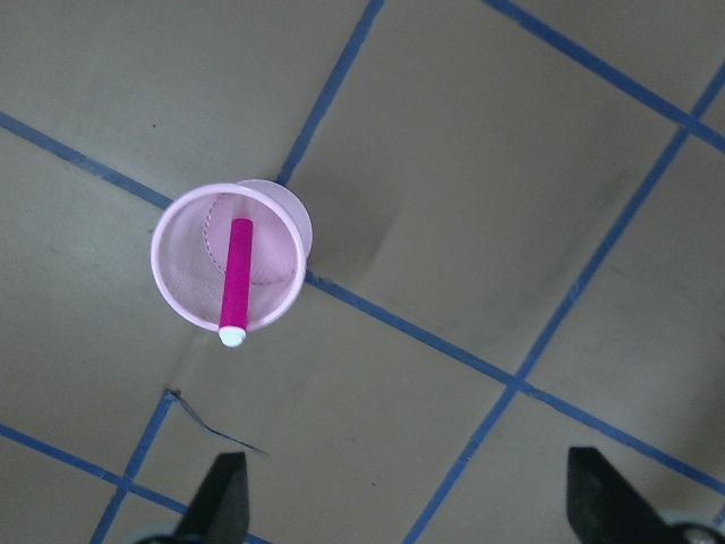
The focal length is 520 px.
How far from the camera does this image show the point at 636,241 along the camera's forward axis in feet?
1.337

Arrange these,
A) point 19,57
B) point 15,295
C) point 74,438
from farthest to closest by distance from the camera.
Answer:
1. point 74,438
2. point 15,295
3. point 19,57

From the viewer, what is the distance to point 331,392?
432mm

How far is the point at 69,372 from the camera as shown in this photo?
1.384 ft

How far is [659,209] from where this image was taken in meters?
0.402

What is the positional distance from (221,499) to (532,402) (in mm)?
367

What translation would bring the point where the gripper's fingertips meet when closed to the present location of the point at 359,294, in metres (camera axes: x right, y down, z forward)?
(-0.018, -0.040, 0.253)

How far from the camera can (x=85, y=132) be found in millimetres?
378

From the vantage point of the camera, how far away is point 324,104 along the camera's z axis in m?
0.378

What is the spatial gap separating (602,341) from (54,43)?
0.468m

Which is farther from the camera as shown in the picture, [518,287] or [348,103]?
[518,287]

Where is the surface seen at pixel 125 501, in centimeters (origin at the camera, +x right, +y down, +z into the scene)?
(-21.1, 20.2, 45.1)

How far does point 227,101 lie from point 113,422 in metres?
0.277

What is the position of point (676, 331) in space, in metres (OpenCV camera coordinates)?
(0.251, 0.052, 0.427)

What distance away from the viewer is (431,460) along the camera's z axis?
450mm

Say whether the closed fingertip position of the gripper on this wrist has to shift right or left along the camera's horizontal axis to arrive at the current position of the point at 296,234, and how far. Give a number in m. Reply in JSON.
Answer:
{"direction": "left", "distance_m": 0.053}

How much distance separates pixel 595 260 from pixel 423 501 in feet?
0.829

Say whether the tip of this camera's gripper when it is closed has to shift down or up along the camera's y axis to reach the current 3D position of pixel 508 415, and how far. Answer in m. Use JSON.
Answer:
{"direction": "down", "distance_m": 0.064}

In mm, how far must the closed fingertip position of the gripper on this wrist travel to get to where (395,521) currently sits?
346

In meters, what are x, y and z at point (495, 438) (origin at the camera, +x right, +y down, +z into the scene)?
(0.108, 0.144, 0.446)

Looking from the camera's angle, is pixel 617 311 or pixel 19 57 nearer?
pixel 19 57

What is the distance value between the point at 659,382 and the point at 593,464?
360 millimetres

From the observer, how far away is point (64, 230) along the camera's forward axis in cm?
39.4

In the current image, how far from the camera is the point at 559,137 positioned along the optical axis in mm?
387

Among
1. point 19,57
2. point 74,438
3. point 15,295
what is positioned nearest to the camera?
point 19,57

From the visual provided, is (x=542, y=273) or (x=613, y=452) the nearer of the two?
(x=542, y=273)

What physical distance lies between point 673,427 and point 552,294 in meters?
0.167
